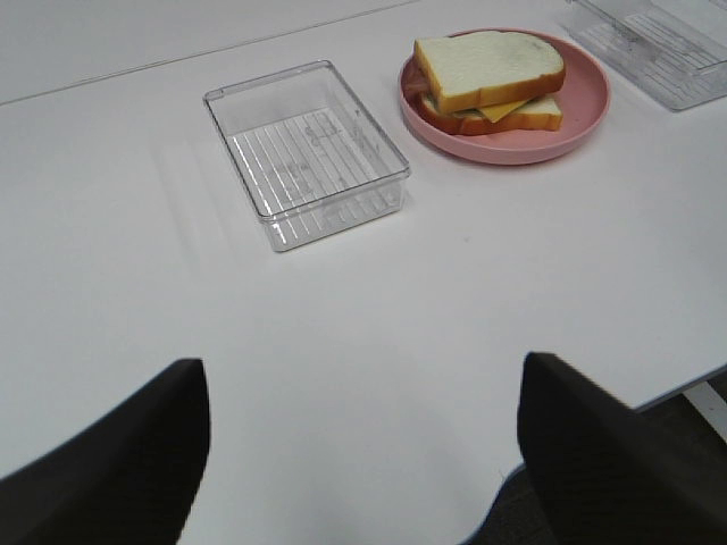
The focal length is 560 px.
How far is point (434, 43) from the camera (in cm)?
57.3
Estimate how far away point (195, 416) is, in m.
0.111
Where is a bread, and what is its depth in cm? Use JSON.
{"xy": [485, 67], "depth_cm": 54.4}
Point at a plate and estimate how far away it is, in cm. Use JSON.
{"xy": [584, 95], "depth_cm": 57.5}
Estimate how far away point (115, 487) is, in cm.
7.8
